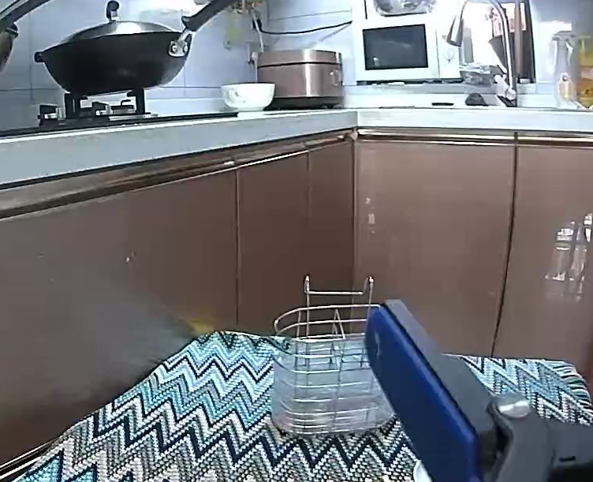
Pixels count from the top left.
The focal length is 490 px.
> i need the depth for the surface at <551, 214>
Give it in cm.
113.6
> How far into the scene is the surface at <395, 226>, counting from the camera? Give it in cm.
134.4
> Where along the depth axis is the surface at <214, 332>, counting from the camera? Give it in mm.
811
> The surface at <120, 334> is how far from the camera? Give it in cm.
60.7
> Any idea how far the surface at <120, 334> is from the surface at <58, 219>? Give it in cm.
19.2
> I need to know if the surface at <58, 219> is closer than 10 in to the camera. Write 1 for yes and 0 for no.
0
